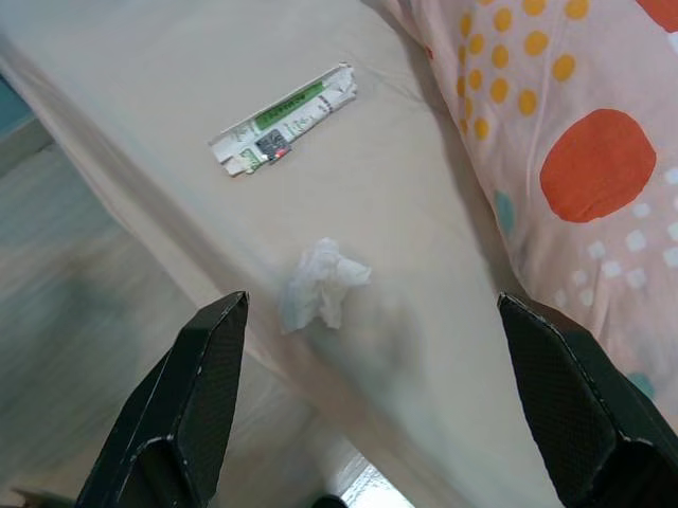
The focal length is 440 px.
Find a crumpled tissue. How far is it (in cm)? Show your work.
Location: (321, 283)
Edges: (295, 330), (343, 255)
Span in pixels = sqrt((343 - 295)^2 + (330 - 255)^2) = 89 px
Physical span: about 6.5 cm
Depth = focal length * physical span / span in pixels = 440 * 6.5 / 89 = 32.1 cm
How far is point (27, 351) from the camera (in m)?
0.82
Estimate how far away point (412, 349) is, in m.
0.31
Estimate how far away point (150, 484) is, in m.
0.07
